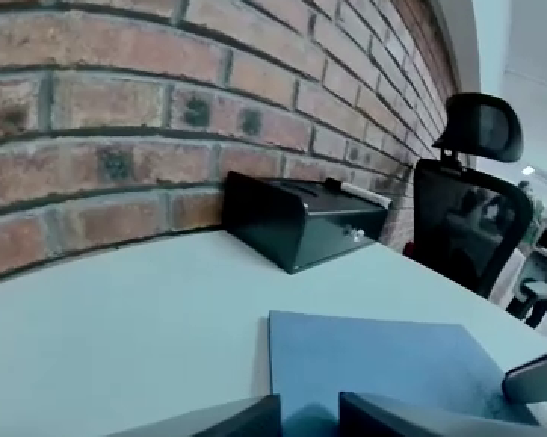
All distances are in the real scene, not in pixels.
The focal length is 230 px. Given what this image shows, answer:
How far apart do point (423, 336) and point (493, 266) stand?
0.632 meters

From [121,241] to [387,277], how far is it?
1.089 feet

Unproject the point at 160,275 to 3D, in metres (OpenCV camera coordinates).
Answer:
(-0.106, 0.049, 0.203)

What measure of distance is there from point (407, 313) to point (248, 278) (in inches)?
6.77

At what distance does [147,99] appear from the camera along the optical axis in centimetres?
22.4

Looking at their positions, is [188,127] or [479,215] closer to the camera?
[188,127]

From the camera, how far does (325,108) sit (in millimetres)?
408

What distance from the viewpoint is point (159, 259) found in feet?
0.757

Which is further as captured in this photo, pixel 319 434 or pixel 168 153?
pixel 168 153

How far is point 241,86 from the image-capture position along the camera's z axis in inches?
11.46

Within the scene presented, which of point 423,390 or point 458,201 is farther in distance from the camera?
point 458,201

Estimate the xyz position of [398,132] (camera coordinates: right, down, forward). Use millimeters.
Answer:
(366, -281, 650)

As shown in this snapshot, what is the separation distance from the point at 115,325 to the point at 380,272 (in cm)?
29.8

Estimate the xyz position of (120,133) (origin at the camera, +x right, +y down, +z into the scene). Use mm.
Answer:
(-151, -90, 216)

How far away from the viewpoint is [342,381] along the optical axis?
10.1 centimetres

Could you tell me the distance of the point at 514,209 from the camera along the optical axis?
41.2cm

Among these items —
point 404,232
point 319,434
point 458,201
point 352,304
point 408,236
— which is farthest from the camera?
point 408,236

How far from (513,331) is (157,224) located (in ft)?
1.631

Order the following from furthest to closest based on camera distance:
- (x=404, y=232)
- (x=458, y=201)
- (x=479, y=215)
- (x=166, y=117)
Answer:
(x=404, y=232)
(x=458, y=201)
(x=479, y=215)
(x=166, y=117)

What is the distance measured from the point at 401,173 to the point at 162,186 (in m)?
0.794

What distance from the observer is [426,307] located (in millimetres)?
217

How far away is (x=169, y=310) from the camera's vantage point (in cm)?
16.1

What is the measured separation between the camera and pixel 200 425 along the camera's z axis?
54 mm
